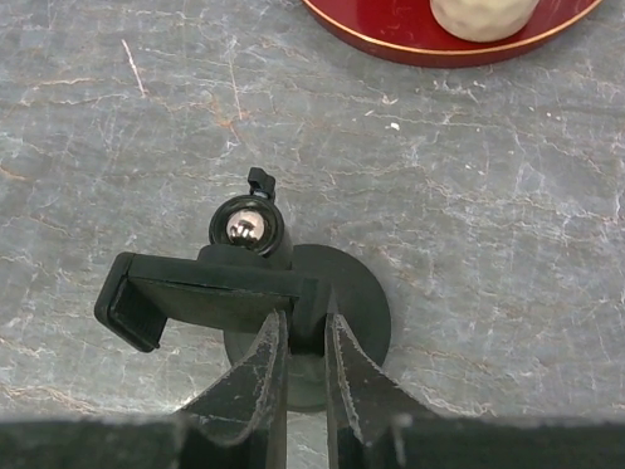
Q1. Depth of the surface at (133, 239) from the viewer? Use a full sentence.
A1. Measured from the camera, the surface at (133, 239) is 14.6 inches away.

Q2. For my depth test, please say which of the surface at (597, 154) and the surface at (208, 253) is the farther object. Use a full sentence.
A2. For the surface at (597, 154) versus the surface at (208, 253), the deeper object is the surface at (597, 154).

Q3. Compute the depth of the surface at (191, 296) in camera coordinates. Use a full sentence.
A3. From where the picture was taken, the surface at (191, 296) is about 6.1 inches away.

